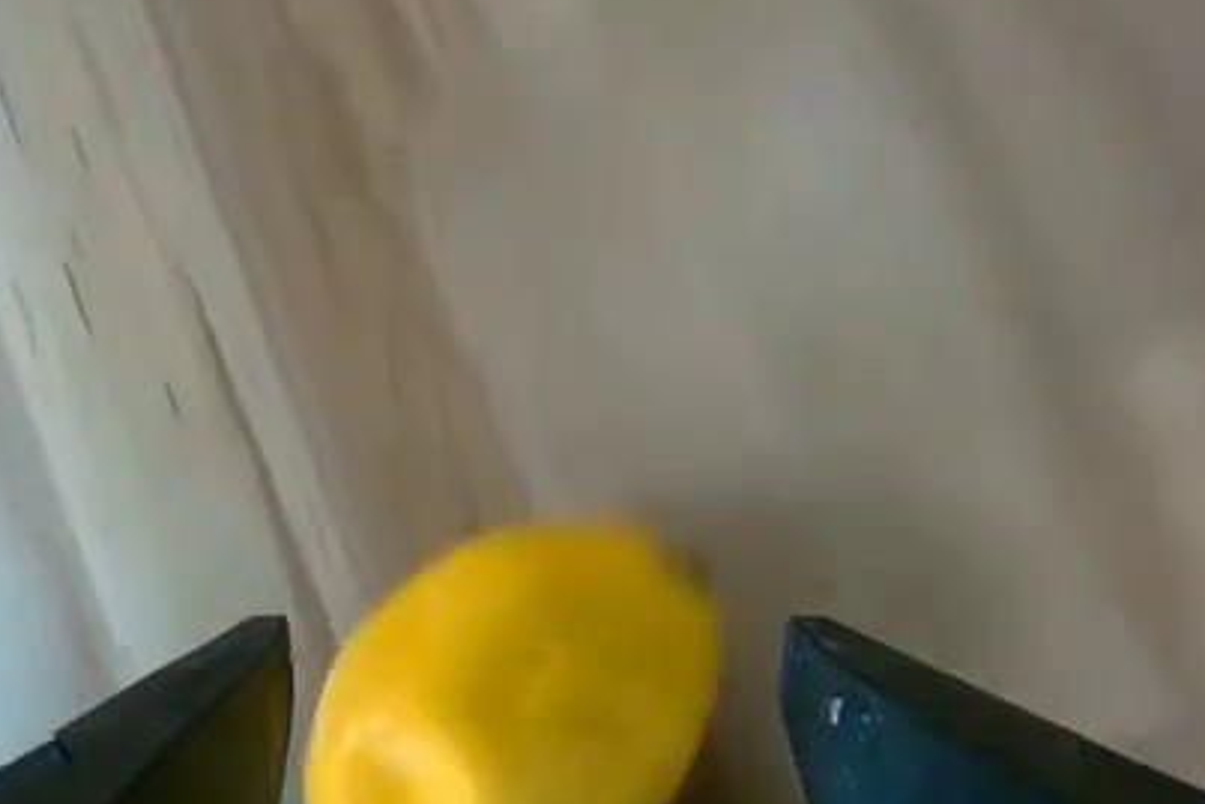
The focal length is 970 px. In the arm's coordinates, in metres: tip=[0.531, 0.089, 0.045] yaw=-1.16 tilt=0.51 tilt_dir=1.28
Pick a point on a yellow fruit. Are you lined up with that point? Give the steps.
Yellow fruit: pixel (551, 757)
Where the gripper would land: (638, 614)
Offset right in the image ≈ -0.001 m
Offset up in the image ≈ -0.012 m
Image right, in the arm's axes = (cos(yaw), sin(yaw)) = (cos(-1.16), sin(-1.16)) = (0.399, -0.917)
Image up, in the arm's axes = (-sin(yaw), cos(yaw)) = (0.917, 0.399)
Move = offset right × image right + offset up × image up = -0.001 × (0.399, -0.917) + (-0.012) × (0.917, 0.399) = (-0.011, -0.004) m
New position = tip + move = (0.531, 0.089) + (-0.011, -0.004) = (0.520, 0.085) m
Distance to move = √((-0.011)² + (-0.004)²) = 0.012 m
Lined up (within 0.02 m)? 0.012 < 0.02, so yes
